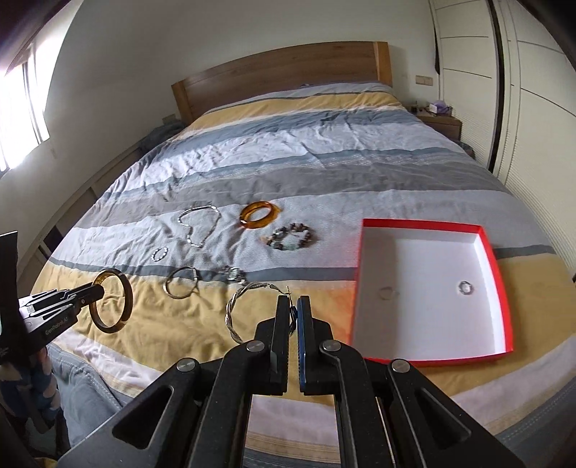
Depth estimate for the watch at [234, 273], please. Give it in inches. Somewhere near 13.5 inches.
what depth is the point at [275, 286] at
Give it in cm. The point at [275, 286] sits about 30.7 centimeters away.
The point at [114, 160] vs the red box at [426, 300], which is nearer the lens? It's the red box at [426, 300].
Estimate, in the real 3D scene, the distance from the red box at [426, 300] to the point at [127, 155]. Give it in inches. About 89.5 inches apart.
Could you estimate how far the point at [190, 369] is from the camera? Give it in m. That's 0.060 meters.
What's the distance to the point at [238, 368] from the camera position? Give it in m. 0.061 meters, roughly.
